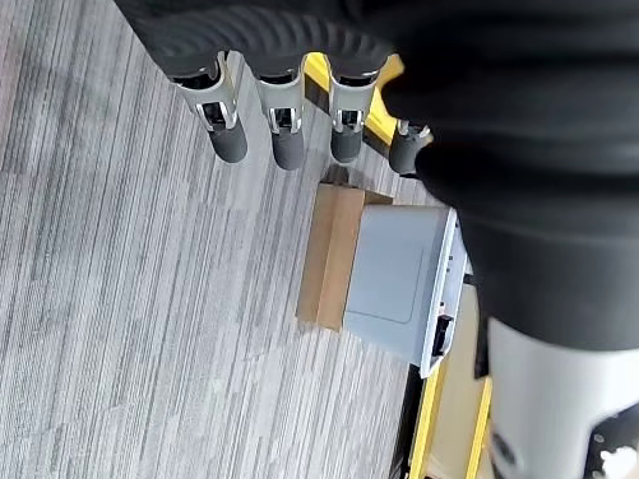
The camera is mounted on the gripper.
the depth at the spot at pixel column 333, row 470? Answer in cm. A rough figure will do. Its depth is about 154 cm.
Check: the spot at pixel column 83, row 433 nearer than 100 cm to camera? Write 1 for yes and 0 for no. 1
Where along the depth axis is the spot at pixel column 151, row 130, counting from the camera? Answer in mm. Maybe 570 mm.
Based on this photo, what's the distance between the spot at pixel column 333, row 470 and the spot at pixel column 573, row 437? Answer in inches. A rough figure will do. Approximately 67 in.
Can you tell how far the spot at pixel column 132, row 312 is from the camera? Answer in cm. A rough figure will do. Roughly 62 cm.
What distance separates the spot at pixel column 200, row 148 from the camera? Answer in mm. 655 mm.
